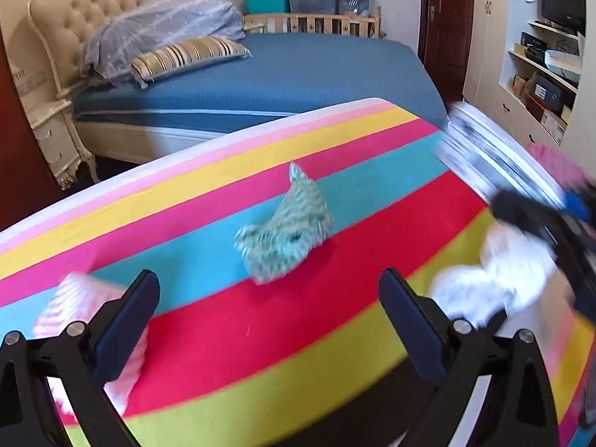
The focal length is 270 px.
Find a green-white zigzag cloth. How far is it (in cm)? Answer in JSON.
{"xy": [286, 238], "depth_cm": 18.1}
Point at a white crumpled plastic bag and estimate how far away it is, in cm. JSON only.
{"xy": [492, 281], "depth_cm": 13.5}
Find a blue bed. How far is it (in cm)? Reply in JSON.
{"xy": [271, 86], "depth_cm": 86.5}
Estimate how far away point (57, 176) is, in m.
1.12
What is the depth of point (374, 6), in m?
2.37
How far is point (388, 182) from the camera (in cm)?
25.8
